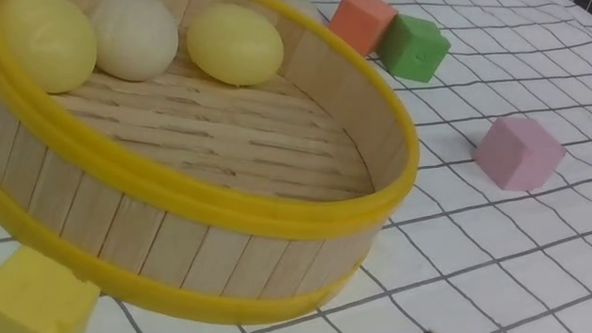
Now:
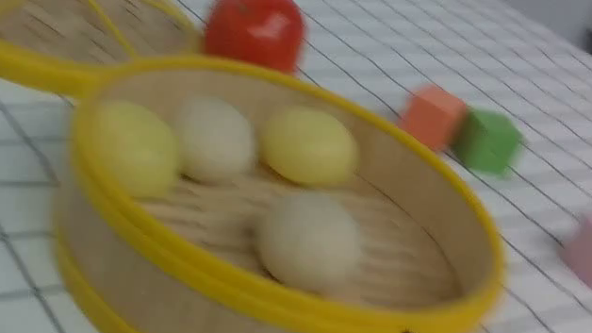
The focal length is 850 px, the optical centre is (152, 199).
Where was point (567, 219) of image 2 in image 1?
[482, 122]
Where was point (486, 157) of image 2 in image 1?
[411, 62]
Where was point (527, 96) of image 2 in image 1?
[458, 8]
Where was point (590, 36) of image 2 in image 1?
out of view
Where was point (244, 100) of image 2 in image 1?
out of view
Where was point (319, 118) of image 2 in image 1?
[241, 14]
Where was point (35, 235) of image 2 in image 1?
out of view
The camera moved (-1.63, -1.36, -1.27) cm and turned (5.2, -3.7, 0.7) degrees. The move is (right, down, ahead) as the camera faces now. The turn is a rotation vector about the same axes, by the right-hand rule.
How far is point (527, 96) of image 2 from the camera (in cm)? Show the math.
Match in image 1: (458, 8)
Lens distortion: small
With the camera's turn undone = (458, 8) rotated by (-5.2, 3.7, -0.7) degrees = (514, 80)
Parallax in y = 80 - 96 = -16 px
Pixels from centre = 80 - 199 = -119 px
Depth = (focal length * move down - pixels from centre * move ahead) / parallax = (850 * (-1.36) - (-119) * (-1.27)) / (-16) = (-1156 - 151.13) / (-16) = -1307.13 / (-16) = 81.7 cm
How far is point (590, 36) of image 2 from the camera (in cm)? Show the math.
Match in image 1: out of view, so can't triangulate
Depth ≈ 136.7 cm
